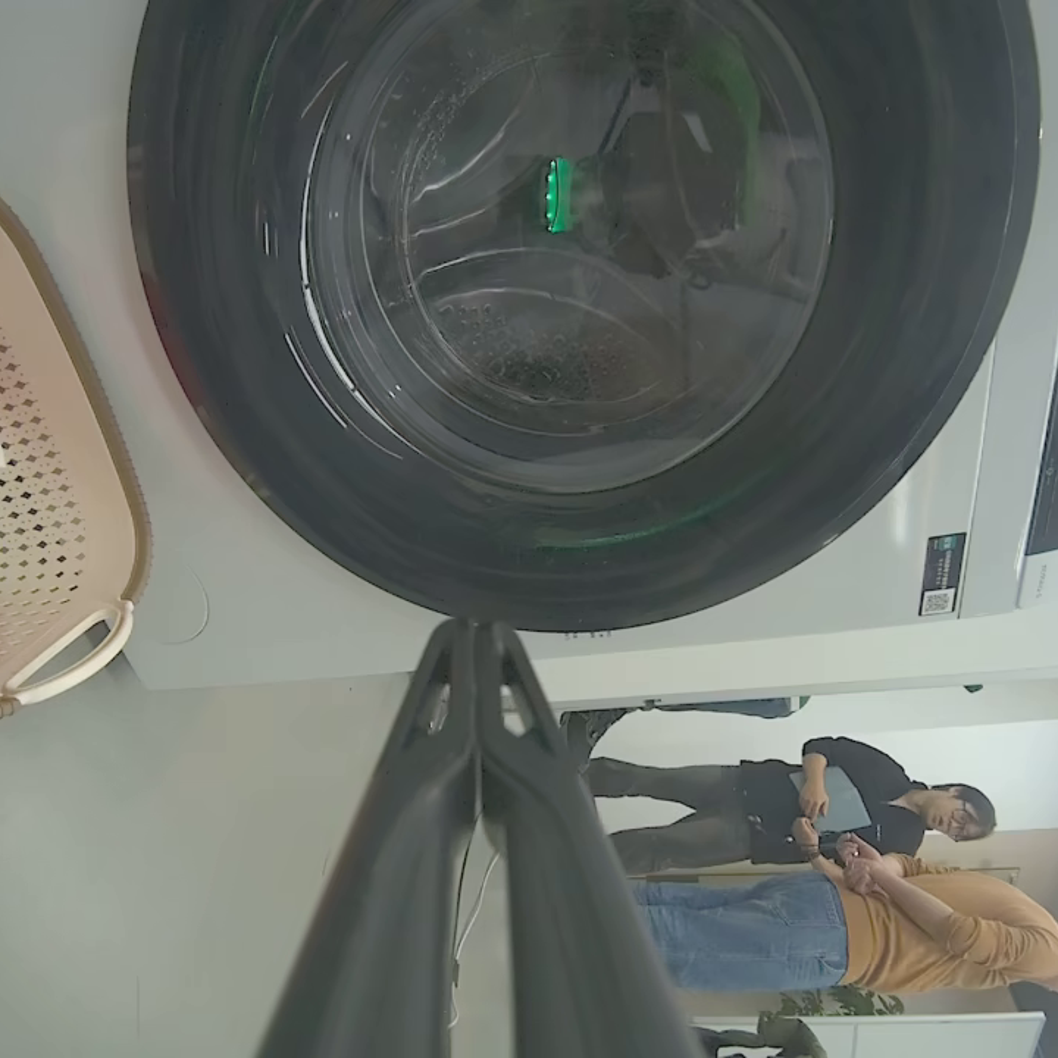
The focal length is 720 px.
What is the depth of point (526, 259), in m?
0.43
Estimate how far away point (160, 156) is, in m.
0.36
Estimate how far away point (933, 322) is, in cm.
36.1
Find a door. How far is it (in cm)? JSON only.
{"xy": [579, 559], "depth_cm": 47.0}
